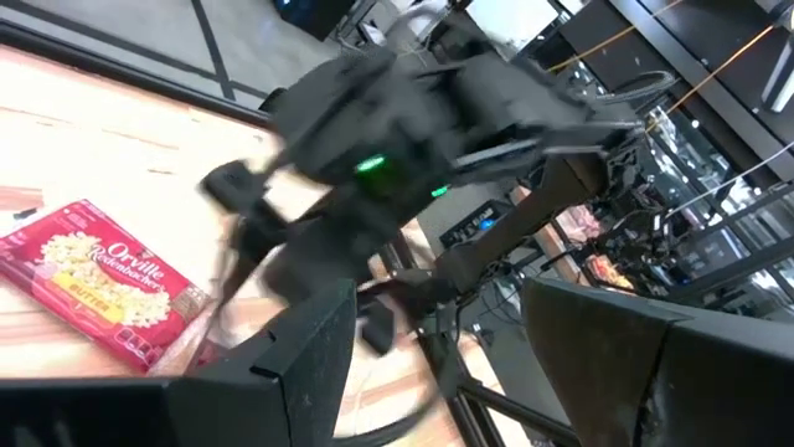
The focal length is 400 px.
To line the gripper up with the packet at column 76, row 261, it needs to move 0.31 meters left.
The fingertips would come level with the packet after a forward move of 0.23 meters.
